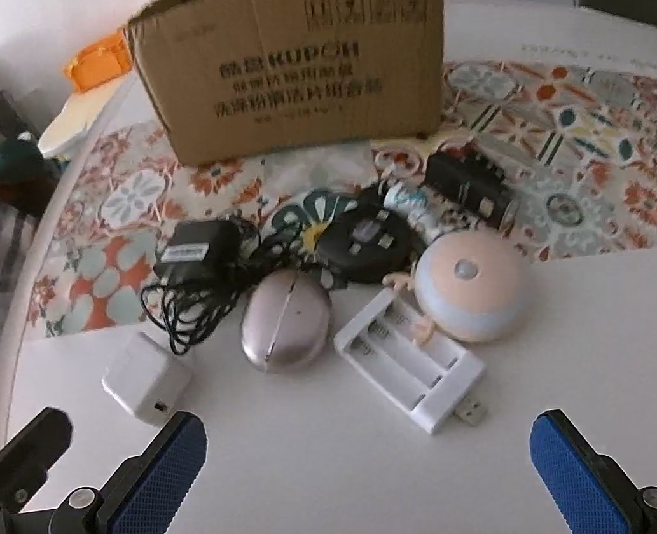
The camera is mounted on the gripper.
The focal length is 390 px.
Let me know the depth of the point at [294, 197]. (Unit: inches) 11.8 in.
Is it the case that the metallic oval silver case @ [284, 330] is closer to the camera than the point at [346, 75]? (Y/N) Y.
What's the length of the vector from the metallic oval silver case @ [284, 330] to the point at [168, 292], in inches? 4.4 in.
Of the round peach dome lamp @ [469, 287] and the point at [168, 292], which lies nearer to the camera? The round peach dome lamp @ [469, 287].
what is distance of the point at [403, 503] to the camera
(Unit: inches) 6.7 in.
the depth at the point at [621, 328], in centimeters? 19.7 cm.
